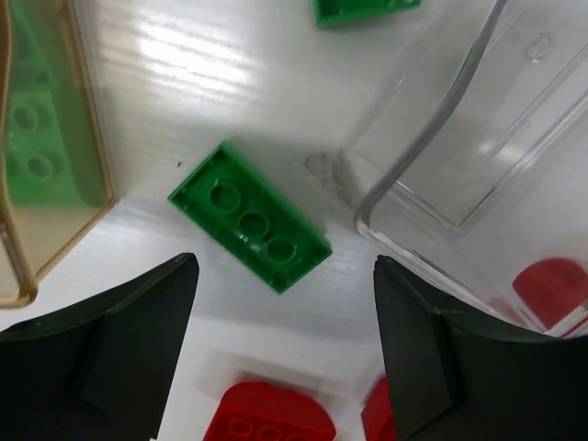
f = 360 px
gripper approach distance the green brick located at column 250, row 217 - 1.4 centimetres
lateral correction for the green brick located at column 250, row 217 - left
